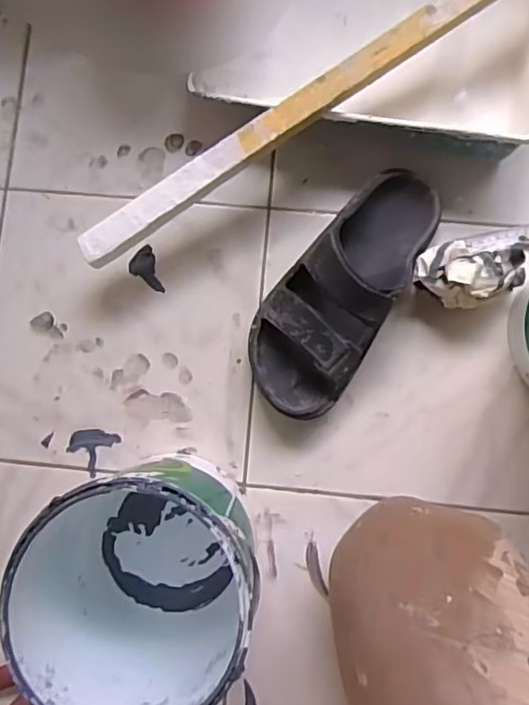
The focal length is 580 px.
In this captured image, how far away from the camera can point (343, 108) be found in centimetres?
59.8

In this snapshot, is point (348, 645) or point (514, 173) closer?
point (348, 645)

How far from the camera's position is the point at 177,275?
25.52 inches

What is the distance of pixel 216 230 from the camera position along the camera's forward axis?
645 mm

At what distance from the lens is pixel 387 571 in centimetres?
48.7

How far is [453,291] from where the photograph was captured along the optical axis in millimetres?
586

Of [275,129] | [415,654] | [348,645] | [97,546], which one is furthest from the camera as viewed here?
[97,546]

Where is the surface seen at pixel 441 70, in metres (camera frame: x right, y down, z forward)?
(0.202, -0.323, 0.647)

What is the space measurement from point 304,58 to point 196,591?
0.58 metres

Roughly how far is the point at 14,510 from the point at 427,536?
42.2 cm

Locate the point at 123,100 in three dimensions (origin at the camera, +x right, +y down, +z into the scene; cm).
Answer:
(-16.3, -29.2, 65.4)

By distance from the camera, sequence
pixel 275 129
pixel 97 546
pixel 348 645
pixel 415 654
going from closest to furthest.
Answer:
1. pixel 415 654
2. pixel 348 645
3. pixel 275 129
4. pixel 97 546

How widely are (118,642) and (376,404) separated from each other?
0.34 meters

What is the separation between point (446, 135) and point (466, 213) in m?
0.10

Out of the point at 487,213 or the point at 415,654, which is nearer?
the point at 415,654

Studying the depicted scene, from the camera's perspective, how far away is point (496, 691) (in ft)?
1.35

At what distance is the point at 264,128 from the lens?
0.56 m

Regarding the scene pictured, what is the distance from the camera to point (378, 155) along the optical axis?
2.071ft

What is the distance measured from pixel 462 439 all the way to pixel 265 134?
14.72 inches

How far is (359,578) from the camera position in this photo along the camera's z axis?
19.45 inches

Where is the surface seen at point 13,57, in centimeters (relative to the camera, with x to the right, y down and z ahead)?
(-29.1, -34.3, 65.5)

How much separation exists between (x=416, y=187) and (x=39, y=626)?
55.1cm
